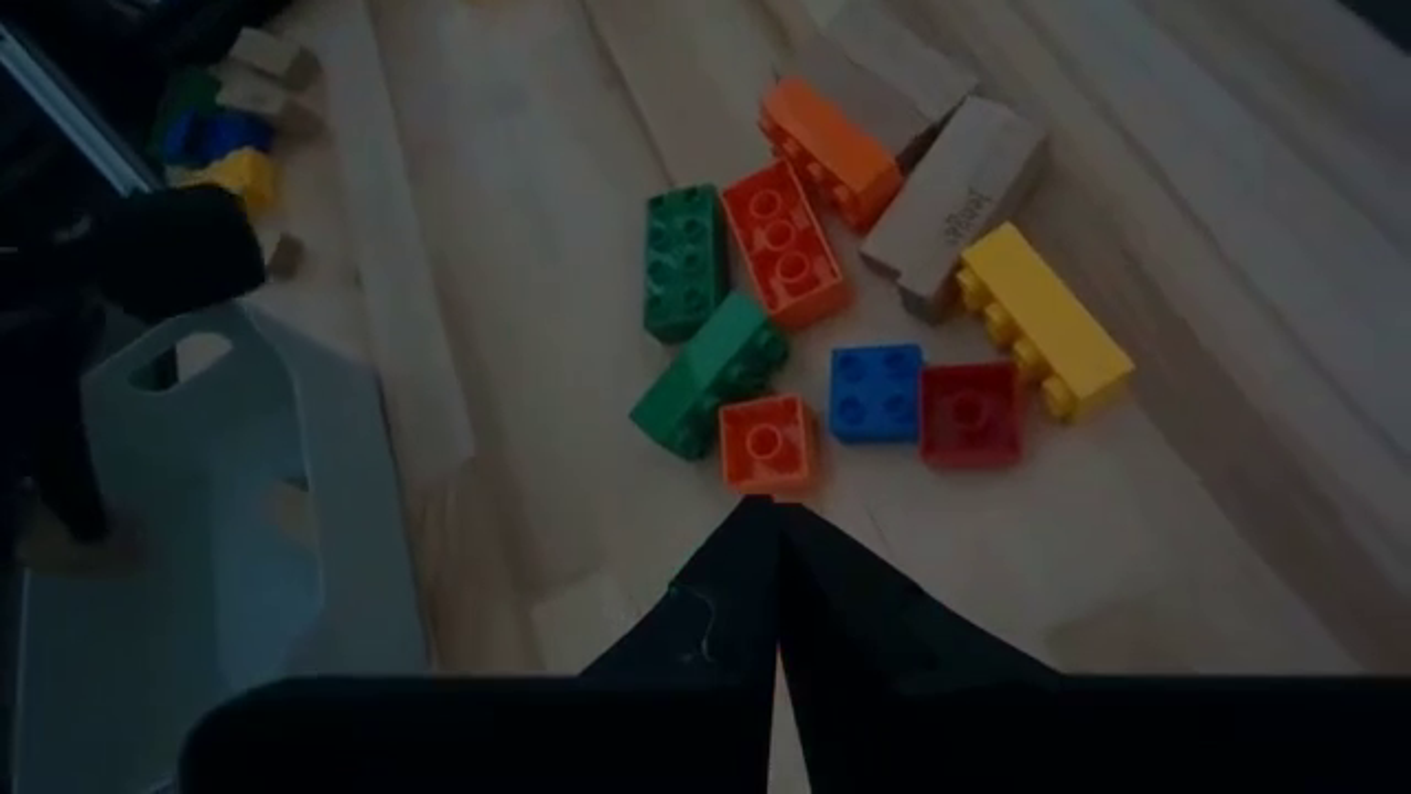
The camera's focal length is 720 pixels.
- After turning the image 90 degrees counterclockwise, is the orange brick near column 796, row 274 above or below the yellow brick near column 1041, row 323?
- Below
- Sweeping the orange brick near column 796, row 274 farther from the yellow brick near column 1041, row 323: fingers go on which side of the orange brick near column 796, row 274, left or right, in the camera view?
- Right
